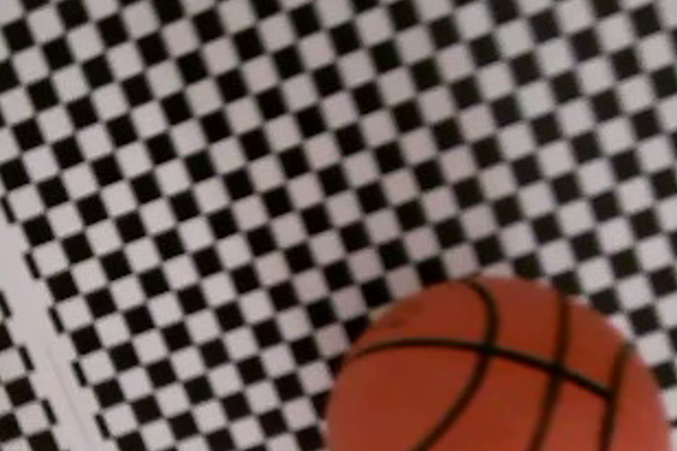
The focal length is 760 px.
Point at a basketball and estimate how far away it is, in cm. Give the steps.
Pixel: (500, 441)
Endpoints: (327, 443), (669, 443)
Size in pixels = 669 − 327 = 342 px
Physical size ≈ 5.7 cm
Distance from the camera = focal length × physical size / size in pixels = 760 × 5.7 / 342 = 12.7 cm
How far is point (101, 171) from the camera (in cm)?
17.0
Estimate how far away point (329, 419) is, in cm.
14.3
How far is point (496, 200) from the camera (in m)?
0.168
